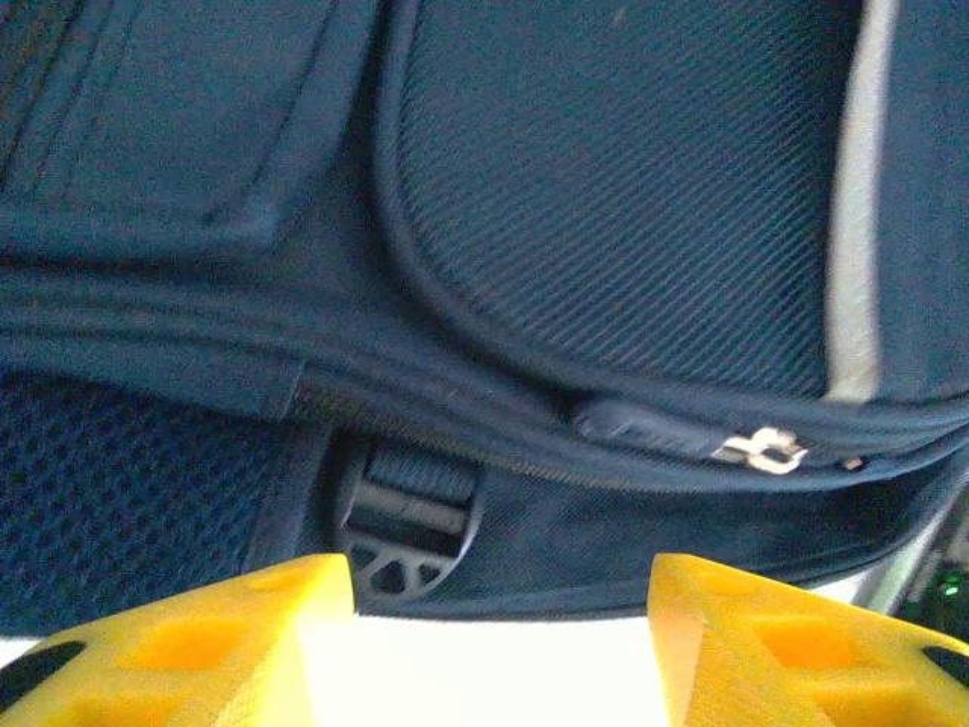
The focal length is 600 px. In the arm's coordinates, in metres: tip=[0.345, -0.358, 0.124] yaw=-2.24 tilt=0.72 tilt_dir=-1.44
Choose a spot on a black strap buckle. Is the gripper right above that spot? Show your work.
Black strap buckle: pixel (401, 530)
Where the gripper would land: (414, 541)
Gap right in the image ≈ -0.001 m
Gap up in the image ≈ 0.002 m
Image right, in the arm's axes = (cos(yaw), sin(yaw)) = (cos(-2.24), sin(-2.24)) = (-0.620, -0.784)
Image up, in the arm's axes = (-sin(yaw), cos(yaw)) = (0.784, -0.620)
Move = gap right · image right + gap up · image up = -0.001 · (-0.620, -0.784) + 0.002 · (0.784, -0.620) = (0.002, 0.000) m
Goal = tip + move = (0.345, -0.358) + (0.002, 0.000) = (0.347, -0.358) m
Distance to move = √(0.002² + 0.000²) = 0.002 m
Lined up (within 0.02 m)? 0.002 < 0.02, so yes
